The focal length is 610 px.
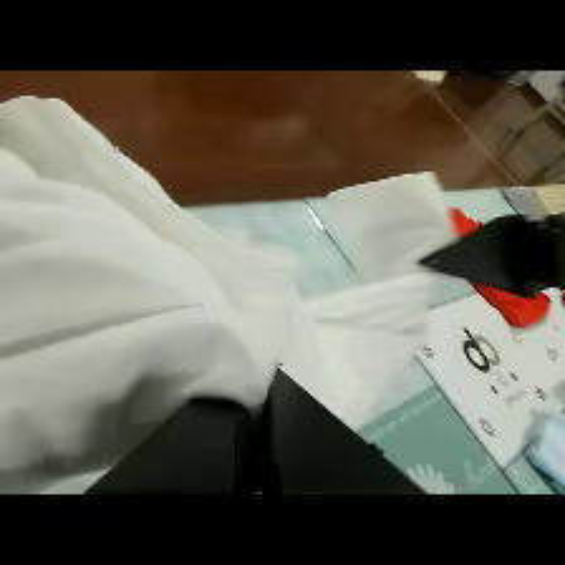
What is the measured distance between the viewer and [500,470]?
3.040ft

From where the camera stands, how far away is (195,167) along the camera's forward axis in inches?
36.11

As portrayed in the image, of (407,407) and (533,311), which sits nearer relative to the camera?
(407,407)

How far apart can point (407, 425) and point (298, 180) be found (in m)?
0.474

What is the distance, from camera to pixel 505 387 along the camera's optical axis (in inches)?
43.10

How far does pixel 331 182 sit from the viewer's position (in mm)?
1160

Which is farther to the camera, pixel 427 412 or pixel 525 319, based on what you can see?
pixel 525 319

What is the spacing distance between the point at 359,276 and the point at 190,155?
1.097 ft

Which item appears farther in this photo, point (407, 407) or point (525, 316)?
point (525, 316)

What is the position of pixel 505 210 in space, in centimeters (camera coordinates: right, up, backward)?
(66.7, 22.6, -166.7)

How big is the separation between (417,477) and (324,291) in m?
0.296

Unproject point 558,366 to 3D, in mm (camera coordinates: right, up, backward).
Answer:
(623, -157, -1277)

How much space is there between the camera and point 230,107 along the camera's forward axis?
1.094 meters

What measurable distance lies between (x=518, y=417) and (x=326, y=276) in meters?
0.436

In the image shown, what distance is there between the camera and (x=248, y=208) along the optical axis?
925 millimetres

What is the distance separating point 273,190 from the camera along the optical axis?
3.328 feet

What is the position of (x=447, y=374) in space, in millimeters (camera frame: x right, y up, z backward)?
(307, -136, -1007)

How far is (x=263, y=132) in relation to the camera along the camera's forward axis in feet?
3.657

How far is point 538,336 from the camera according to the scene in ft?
4.295

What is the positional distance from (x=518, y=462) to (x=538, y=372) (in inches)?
11.79

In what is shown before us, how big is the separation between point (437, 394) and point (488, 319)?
34.4 centimetres
